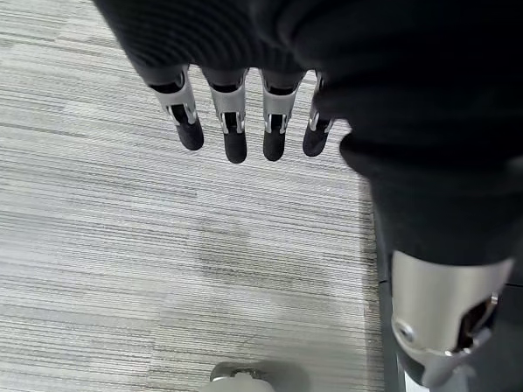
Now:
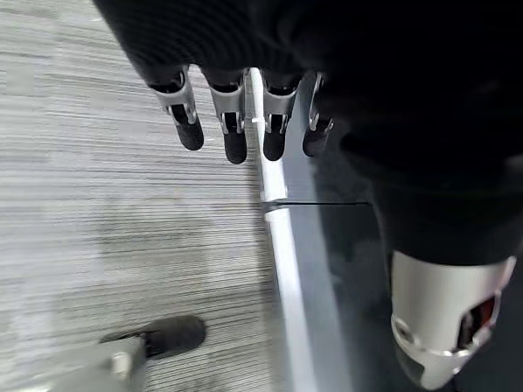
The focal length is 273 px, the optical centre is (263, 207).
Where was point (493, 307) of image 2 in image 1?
on the gripper
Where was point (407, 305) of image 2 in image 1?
on the gripper
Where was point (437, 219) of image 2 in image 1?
on the gripper
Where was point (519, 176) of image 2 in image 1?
on the gripper
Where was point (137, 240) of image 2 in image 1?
[255, 277]
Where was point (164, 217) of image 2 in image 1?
[280, 259]
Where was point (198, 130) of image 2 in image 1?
on the gripper
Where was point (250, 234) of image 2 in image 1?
[359, 291]
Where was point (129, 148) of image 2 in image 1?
[258, 193]
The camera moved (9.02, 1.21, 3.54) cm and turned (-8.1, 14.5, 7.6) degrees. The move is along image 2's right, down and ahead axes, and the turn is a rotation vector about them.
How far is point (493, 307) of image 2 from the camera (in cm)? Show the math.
Same point in image 1: it moves with the camera, so can't triangulate
Depth ≈ 6.7 cm
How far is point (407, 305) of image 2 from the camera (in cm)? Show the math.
Same point in image 1: it moves with the camera, so can't triangulate
Depth ≈ 7.5 cm
